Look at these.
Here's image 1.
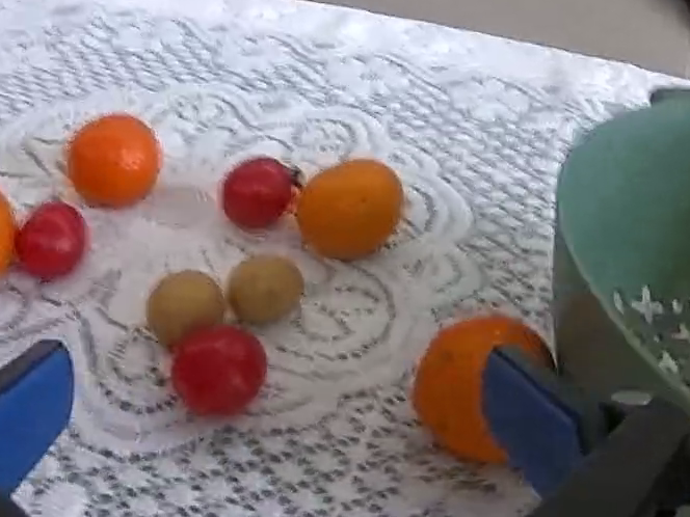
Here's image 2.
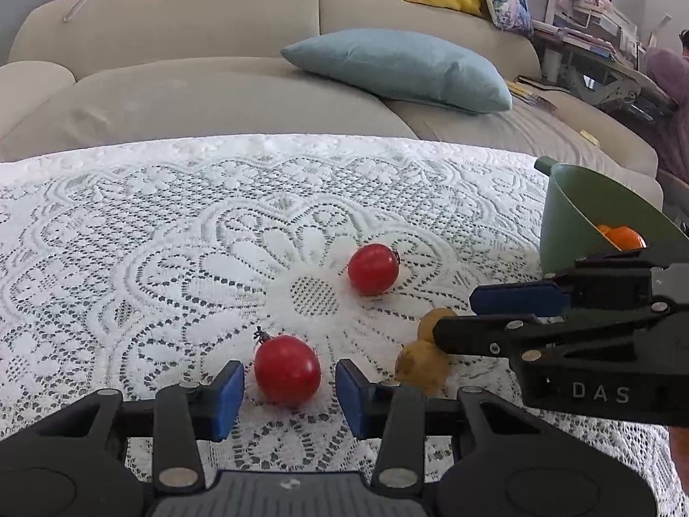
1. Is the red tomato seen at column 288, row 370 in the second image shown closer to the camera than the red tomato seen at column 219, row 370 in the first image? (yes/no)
yes
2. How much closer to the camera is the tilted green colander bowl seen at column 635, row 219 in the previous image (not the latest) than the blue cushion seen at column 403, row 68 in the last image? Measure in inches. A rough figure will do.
12 inches
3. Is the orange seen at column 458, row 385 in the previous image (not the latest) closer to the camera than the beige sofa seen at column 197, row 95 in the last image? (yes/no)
yes
